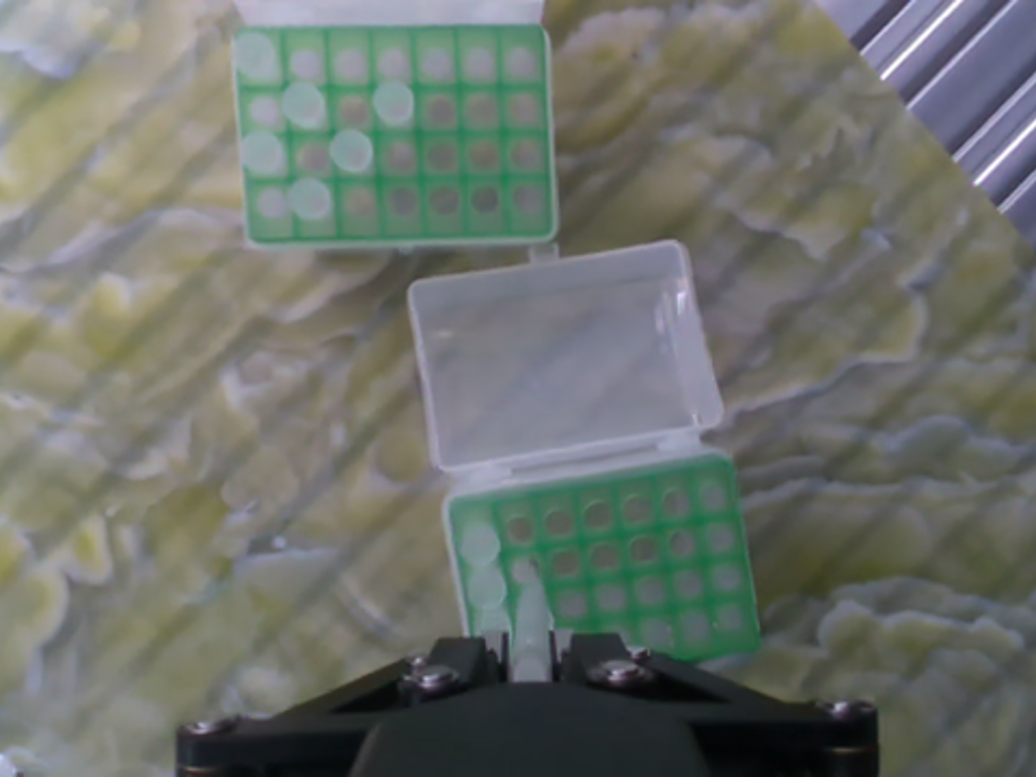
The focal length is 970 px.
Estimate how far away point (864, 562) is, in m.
0.559
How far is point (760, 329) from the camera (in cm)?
54.3
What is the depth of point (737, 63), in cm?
53.0
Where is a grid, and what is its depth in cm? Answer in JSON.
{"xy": [393, 115], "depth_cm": 37.4}
